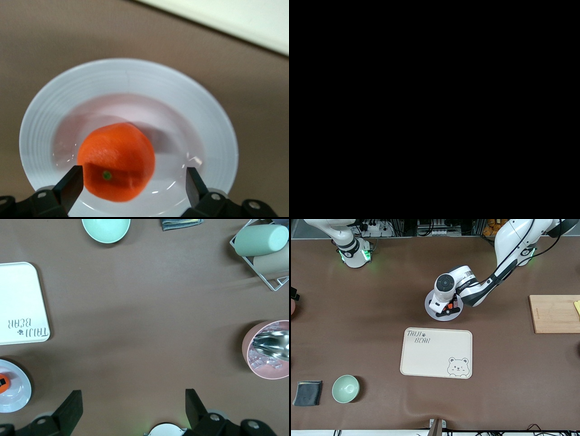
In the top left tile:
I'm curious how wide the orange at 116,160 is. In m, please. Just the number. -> 0.066
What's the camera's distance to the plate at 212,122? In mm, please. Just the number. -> 162
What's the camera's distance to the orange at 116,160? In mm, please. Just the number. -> 141
